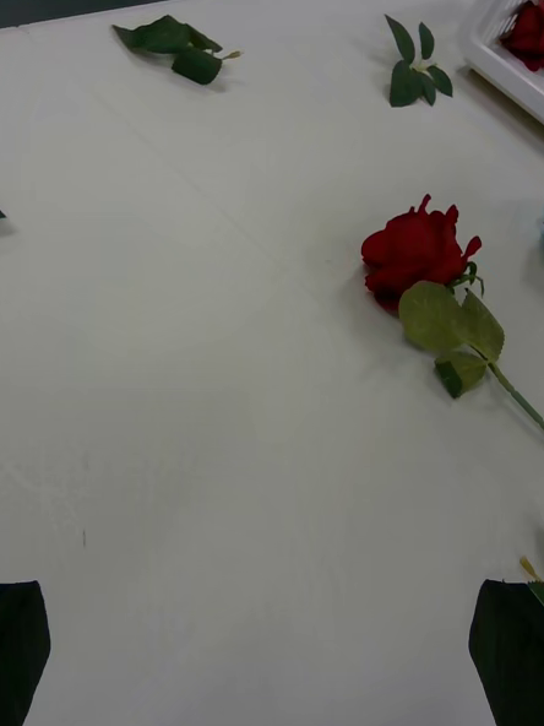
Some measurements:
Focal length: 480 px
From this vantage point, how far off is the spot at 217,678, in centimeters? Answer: 21.6 cm.
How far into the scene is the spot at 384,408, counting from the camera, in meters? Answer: 0.320 m.
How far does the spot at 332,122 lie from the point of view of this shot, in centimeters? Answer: 46.7 cm.
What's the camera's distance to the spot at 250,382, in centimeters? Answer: 29.6 cm.
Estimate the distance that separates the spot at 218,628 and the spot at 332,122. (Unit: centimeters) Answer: 44.3 cm.
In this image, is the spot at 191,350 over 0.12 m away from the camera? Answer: Yep.
